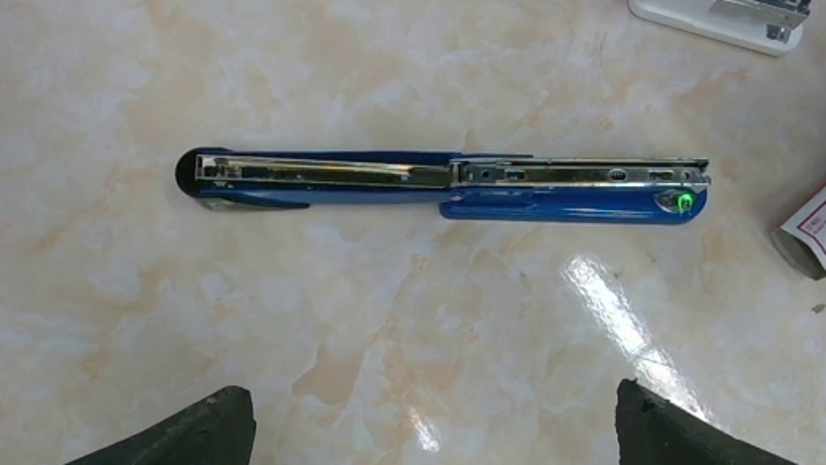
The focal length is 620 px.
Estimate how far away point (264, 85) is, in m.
0.352
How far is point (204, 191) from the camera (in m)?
0.315
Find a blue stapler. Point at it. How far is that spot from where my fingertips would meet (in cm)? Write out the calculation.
Where the fingertips would meet: at (430, 401), depth ≈ 14.9 cm
Blue stapler: at (522, 188), depth ≈ 32.8 cm
Forward = object depth − fingertip depth = 32.8 − 14.9 = 17.9 cm
Right of the fingertips ≈ 5.0 cm
Down from the fingertips ≈ -8.9 cm
Total distance = √(forward² + right² + down²) = √(17.9² + 5.0² + (-8.9)²) = 20.6 cm
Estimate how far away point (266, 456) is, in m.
0.325
